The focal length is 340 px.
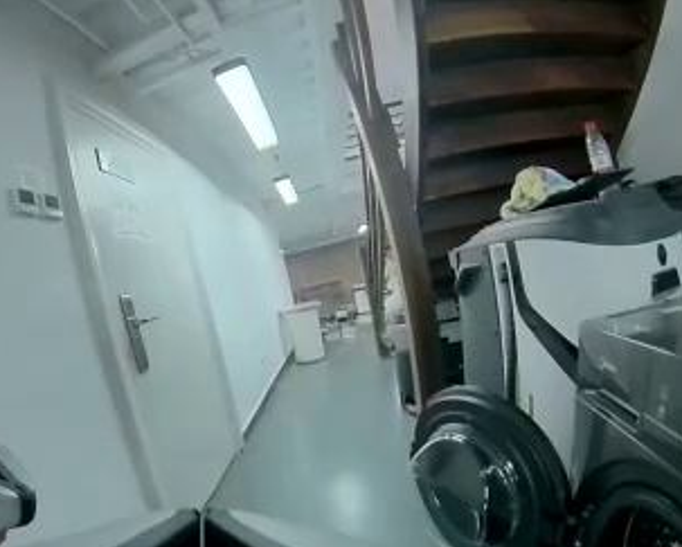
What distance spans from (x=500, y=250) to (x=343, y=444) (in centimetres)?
157.6

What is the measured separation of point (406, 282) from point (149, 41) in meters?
1.795

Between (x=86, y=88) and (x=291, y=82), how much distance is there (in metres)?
1.747

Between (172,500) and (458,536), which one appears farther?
(172,500)

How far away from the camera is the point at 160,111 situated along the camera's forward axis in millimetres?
2203

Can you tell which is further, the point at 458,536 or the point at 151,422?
the point at 151,422

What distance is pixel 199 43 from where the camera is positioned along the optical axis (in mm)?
1722

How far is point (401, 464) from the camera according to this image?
172.0 centimetres

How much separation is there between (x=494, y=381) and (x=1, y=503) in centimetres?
127.3

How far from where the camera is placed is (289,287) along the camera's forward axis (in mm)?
4534

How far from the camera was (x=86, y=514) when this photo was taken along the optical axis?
634mm

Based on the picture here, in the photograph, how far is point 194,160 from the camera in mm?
2663

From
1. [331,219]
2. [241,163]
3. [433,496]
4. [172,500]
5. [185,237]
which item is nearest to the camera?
[433,496]

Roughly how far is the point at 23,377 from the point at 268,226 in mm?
4110

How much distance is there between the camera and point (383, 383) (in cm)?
321.2

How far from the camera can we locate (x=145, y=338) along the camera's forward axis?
126.1 cm

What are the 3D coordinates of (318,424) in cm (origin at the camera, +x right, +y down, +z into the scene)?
(-12.0, 112.2, 243.8)

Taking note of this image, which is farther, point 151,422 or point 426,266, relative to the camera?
point 426,266

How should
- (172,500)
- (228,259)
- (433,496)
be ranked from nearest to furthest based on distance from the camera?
(433,496), (172,500), (228,259)

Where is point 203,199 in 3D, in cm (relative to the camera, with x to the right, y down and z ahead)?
(-106.9, -64.2, 264.0)

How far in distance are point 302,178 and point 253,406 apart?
9.319ft

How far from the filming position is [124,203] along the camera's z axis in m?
1.391

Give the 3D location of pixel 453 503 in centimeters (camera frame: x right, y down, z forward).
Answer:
(30.0, 50.8, 71.7)
